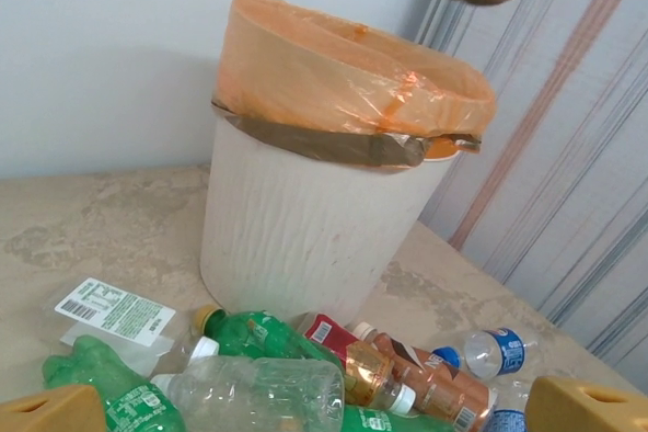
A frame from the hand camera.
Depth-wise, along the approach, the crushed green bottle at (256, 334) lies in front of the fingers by 251 mm.
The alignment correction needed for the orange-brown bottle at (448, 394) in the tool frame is 138 mm to the right and 246 mm down.
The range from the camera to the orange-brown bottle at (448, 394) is 420 mm.
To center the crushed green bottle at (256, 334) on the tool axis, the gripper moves 49 mm to the left and 179 mm down.
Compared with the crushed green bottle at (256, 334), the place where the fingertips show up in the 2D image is lower.
